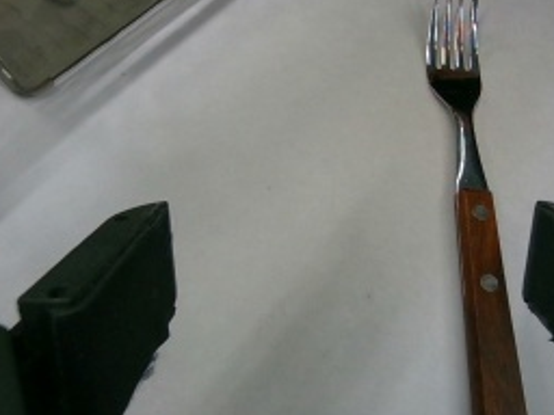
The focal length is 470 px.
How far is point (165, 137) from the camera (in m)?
0.194
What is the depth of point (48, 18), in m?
0.182
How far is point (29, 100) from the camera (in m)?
0.200
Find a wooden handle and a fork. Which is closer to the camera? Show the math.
Wooden handle: pixel (496, 390), depth ≈ 14.5 cm
Fork: pixel (453, 59), depth ≈ 21.8 cm
Depths: 14.5 < 21.8
Closer to the camera: wooden handle
